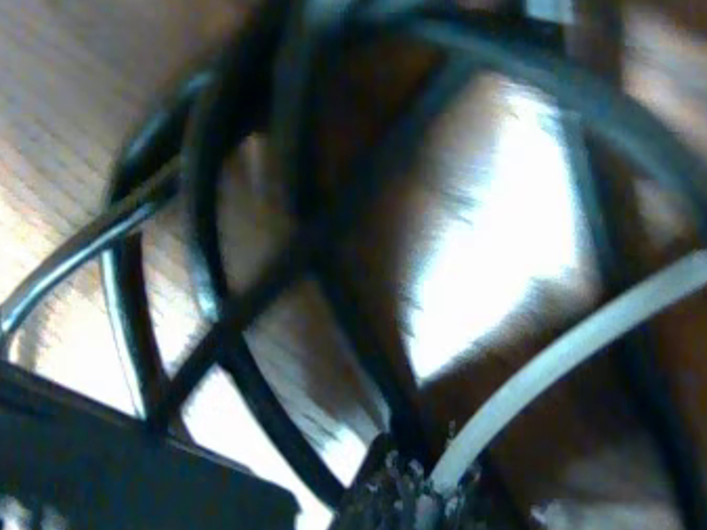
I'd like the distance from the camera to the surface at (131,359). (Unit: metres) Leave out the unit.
0.121
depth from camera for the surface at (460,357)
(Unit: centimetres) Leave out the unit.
9.1
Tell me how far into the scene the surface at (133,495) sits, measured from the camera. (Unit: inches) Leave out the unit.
3.1
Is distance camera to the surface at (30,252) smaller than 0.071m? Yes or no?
No
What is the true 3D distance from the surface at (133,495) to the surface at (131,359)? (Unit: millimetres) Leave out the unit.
45
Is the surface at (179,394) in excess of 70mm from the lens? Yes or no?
Yes
